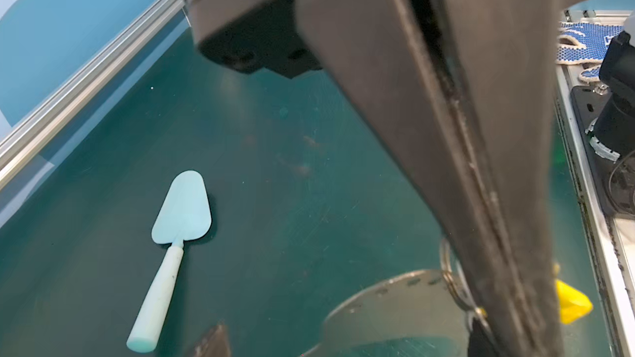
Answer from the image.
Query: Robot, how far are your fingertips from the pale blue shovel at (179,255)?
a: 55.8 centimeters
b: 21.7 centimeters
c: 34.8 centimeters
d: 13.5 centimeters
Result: c
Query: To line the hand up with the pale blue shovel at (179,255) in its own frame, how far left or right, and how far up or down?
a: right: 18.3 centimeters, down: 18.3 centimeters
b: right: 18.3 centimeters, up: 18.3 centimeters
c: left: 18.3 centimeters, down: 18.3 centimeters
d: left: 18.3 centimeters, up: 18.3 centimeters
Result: c
